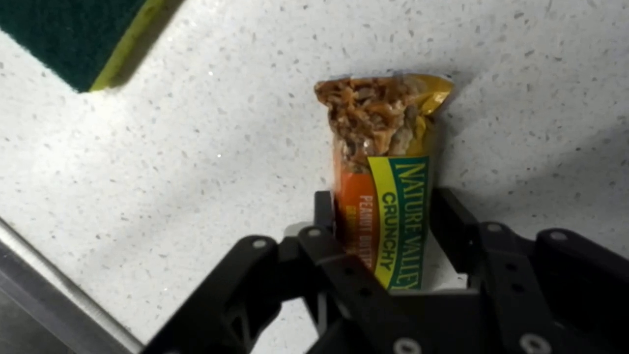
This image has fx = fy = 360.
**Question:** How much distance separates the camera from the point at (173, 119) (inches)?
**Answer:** 7

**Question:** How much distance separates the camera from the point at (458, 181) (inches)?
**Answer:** 7

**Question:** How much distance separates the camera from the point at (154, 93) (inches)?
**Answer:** 7

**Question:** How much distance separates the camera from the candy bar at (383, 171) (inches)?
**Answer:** 6

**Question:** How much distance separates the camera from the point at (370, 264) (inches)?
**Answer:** 6

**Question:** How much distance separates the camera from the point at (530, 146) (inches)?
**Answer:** 6

